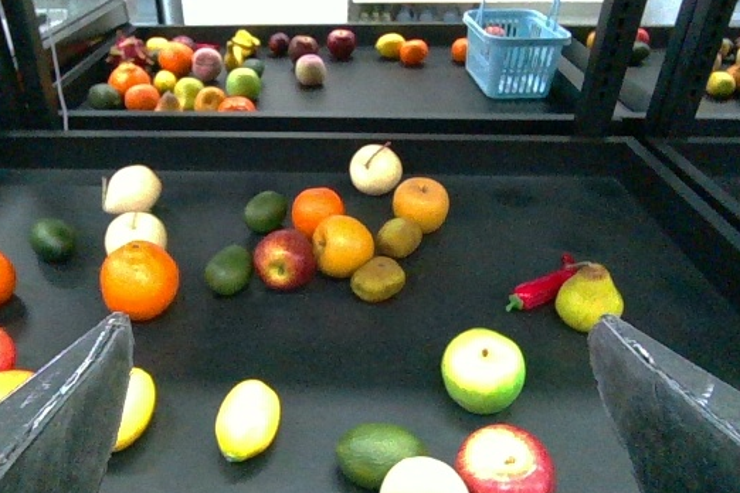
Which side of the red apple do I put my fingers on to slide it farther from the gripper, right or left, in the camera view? left
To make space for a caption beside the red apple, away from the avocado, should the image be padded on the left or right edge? right
